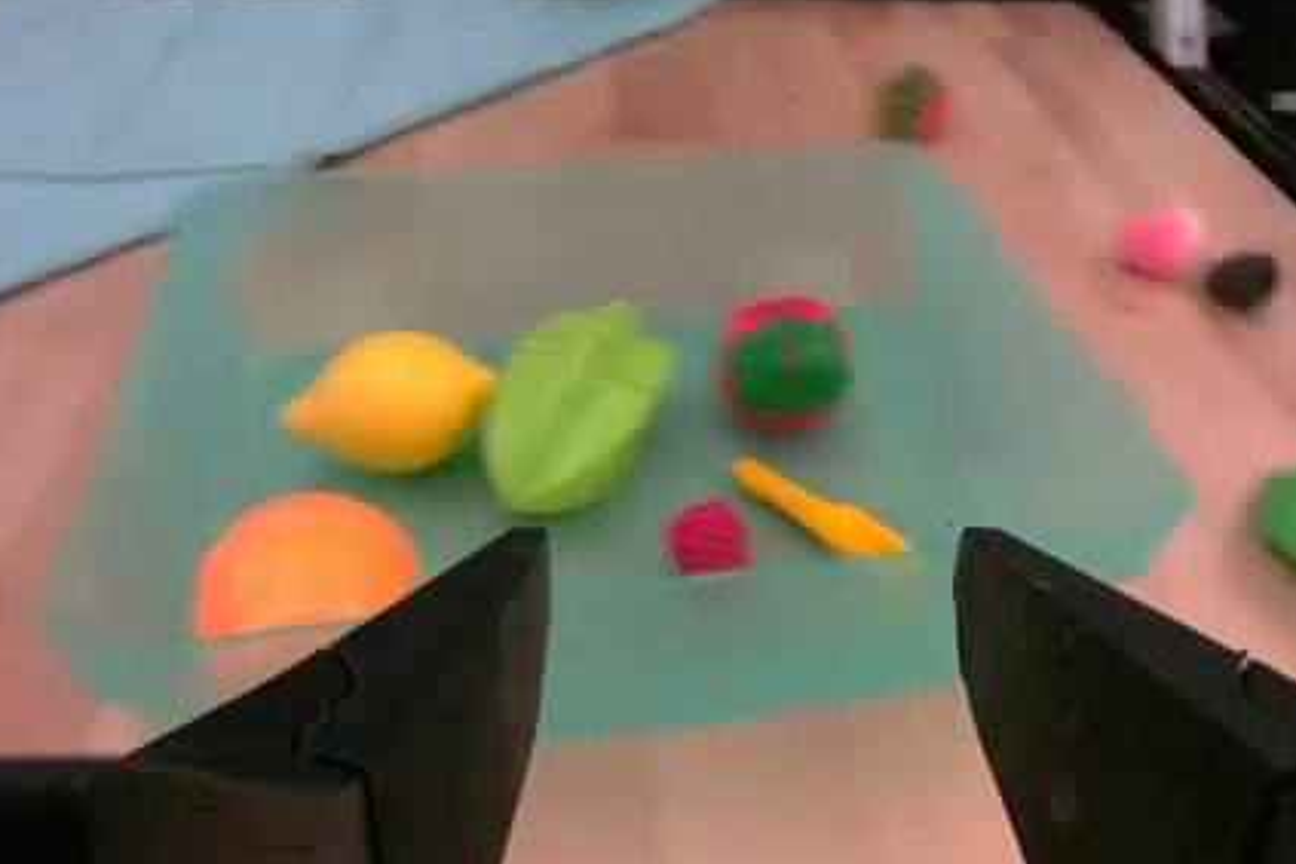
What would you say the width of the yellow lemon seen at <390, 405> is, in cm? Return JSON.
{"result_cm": 4.6}
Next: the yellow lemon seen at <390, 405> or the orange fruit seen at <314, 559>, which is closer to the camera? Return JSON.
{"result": "orange fruit"}
